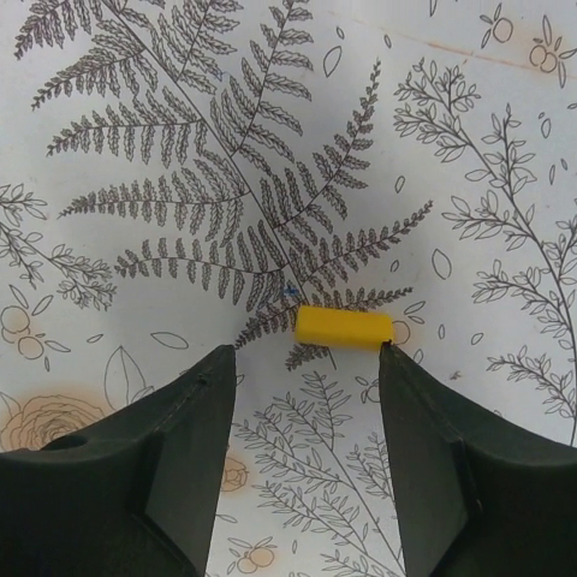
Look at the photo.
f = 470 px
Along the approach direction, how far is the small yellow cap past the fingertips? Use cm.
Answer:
0.8 cm
